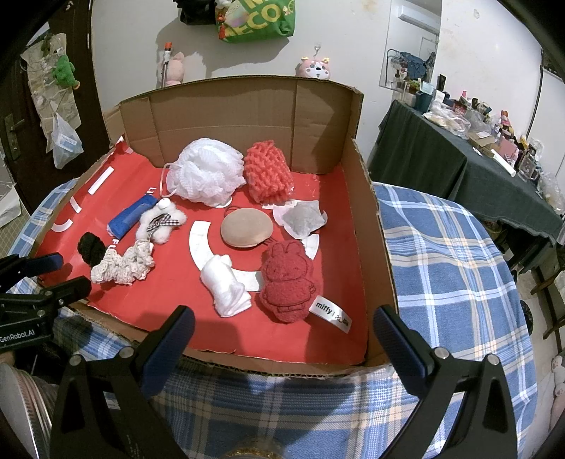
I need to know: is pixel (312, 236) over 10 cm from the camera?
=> yep
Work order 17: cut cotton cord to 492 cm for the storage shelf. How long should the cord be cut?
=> 492 cm
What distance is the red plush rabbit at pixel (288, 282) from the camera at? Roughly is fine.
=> approx. 16 cm
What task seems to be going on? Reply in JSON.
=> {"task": "picking up or sorting small soft items in a box"}
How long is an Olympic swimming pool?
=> 50 metres
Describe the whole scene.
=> An open cardboard box with a red lining sits on a blue and white checked cloth, holding soft toys, crumpled white material and other small items. Black gripper fingers reach in from the edges of the view. Behind it are a pale wall, a dark door and a cluttered table with a dark cover.
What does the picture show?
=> Black grippers are positioned around an open, red-lined cardboard box of small, mostly soft objects in a room.
